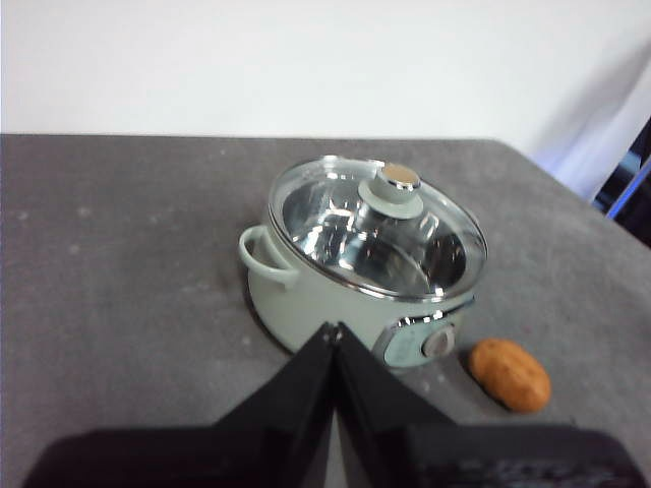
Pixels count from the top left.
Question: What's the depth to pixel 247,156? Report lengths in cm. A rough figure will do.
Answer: Approximately 79 cm.

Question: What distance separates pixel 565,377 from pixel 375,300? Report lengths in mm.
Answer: Approximately 330 mm.

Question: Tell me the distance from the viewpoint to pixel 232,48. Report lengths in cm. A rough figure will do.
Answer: Approximately 74 cm.

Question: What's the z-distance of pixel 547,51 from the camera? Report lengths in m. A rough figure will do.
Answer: Approximately 1.06 m.

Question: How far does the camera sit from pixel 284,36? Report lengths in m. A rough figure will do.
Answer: Approximately 0.76 m.

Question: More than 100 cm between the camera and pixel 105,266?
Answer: Nope.

